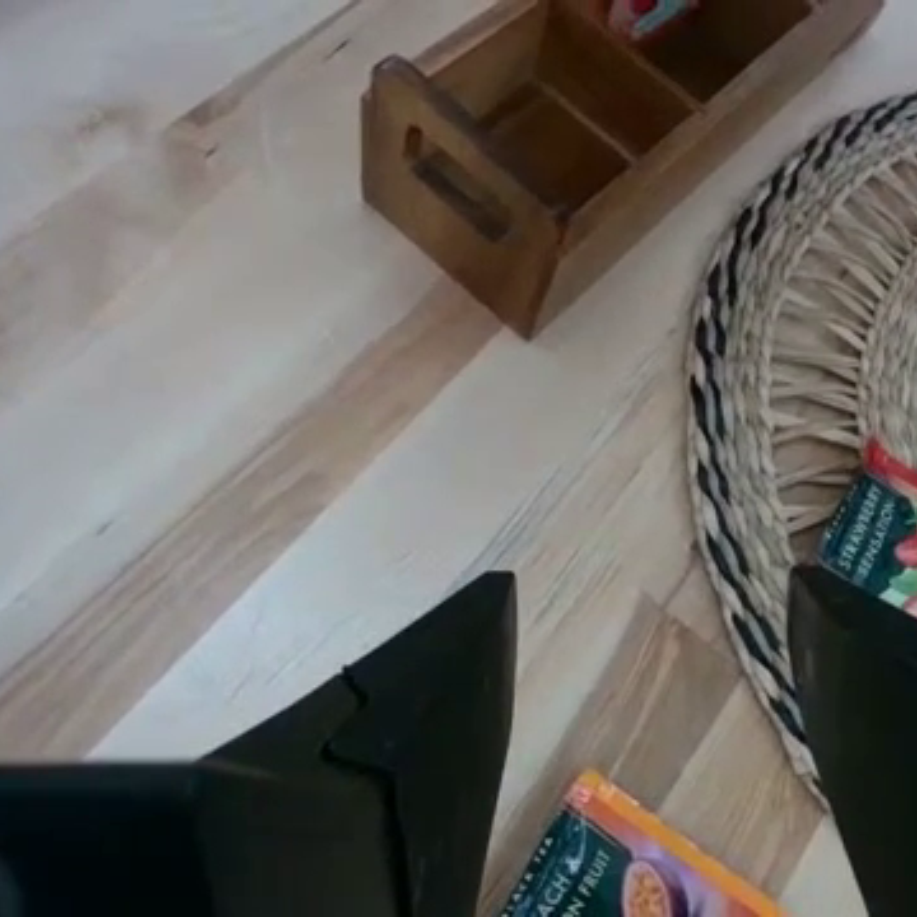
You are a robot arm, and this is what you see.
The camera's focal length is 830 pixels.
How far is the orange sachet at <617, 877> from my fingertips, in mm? 150 mm
